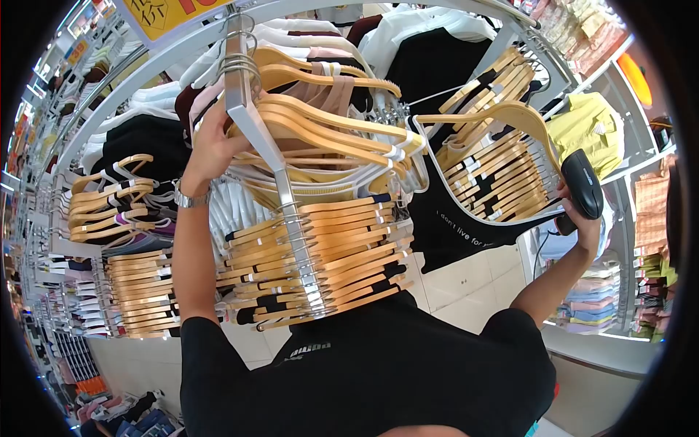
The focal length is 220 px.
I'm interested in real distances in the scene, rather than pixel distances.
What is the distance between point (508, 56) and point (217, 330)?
761 millimetres

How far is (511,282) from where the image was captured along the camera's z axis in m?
1.302

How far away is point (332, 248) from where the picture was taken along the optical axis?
382mm

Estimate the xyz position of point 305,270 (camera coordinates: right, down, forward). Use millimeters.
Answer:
(-47, 68, 277)

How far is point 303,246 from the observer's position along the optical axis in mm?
282

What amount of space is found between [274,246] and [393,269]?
0.246 meters

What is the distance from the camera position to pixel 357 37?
611 mm

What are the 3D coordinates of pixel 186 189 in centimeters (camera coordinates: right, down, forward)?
(-20.5, -3.6, 24.1)

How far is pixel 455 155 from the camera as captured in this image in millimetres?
526

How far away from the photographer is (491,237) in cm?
41.3

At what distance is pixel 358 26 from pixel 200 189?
757mm

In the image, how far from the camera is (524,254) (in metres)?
1.306

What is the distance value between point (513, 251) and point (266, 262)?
5.865ft

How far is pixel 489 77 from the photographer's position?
12.50 inches

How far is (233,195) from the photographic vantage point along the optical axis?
2.178 feet

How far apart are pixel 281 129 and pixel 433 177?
12.33 inches

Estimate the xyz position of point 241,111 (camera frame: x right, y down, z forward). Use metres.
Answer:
(-0.084, -0.087, 0.157)
